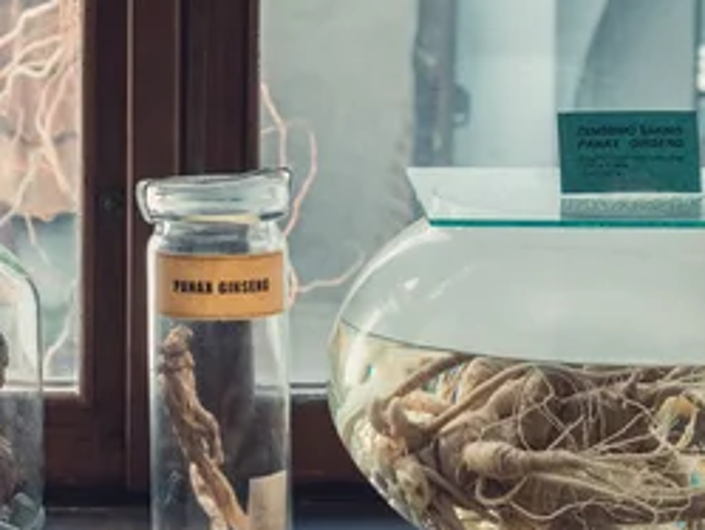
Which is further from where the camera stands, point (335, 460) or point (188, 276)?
point (335, 460)

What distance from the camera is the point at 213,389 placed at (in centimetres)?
126

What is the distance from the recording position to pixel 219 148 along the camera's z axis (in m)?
1.40

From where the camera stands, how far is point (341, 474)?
145cm

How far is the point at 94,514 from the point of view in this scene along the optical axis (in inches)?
55.4

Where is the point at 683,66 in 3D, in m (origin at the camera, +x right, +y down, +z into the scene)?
(0.25, -0.15, 1.46)

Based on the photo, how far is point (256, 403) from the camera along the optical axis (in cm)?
126

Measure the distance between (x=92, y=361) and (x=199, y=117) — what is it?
8.0 inches

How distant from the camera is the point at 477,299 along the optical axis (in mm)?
1182

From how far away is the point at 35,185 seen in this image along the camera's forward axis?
4.64 ft

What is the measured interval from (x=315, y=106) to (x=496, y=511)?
0.40 meters

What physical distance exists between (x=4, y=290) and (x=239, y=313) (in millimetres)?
195

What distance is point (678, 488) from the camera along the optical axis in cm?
113

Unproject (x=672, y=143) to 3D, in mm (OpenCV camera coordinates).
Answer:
(209, -80, 1251)

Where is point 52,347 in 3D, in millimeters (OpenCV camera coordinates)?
(-233, 64, 1429)

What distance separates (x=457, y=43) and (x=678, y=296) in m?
0.35

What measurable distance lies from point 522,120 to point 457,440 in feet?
1.20

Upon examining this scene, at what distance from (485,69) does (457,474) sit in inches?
15.6

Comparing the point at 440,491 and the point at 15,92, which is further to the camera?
the point at 15,92

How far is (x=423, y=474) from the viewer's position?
118 centimetres
